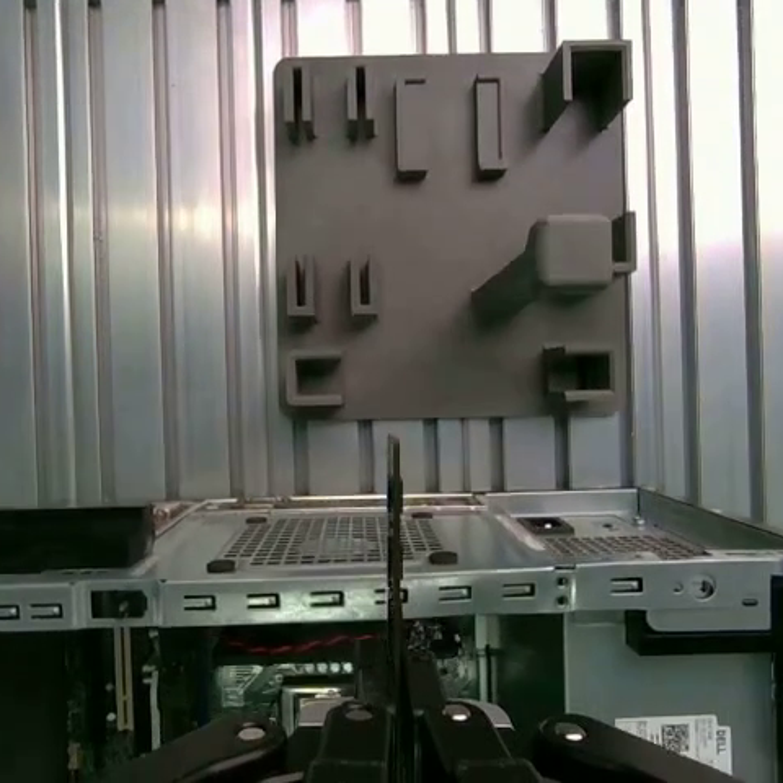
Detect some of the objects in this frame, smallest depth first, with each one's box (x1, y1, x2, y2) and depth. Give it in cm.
black plastic part: [90, 591, 148, 620]; 22.3 cm
black plastic part: [625, 610, 773, 657]; 22.8 cm
black plastic part: [206, 558, 237, 574]; 23.6 cm
black plastic part: [427, 550, 458, 566]; 24.0 cm
black plastic part: [542, 41, 631, 132]; 37.0 cm
black plastic part: [285, 349, 344, 413]; 37.1 cm
black plastic part: [473, 77, 507, 181]; 37.2 cm
black plastic part: [347, 258, 380, 326]; 37.4 cm
black plastic part: [395, 78, 431, 183]; 37.4 cm
black plastic part: [285, 256, 318, 330]; 37.5 cm
gray plastic fixture board: [274, 41, 635, 419]; 38.3 cm

